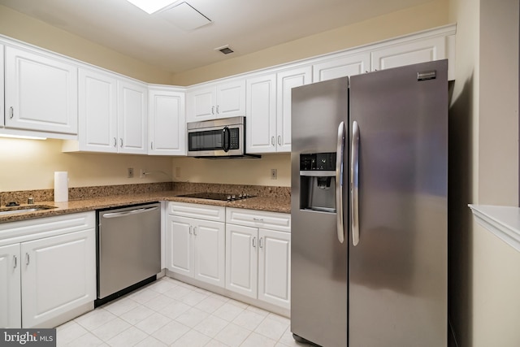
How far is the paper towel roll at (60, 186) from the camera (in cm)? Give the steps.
Edge pixels: (61, 171), (61, 202)
Real size ≈ 30.5 cm
Size in pixels = 202 - 171 = 31 px
Focal length ≈ 250 px
Depth = focal length * real size / size in pixels = 250 * 30.5 / 31 = 246.0 cm
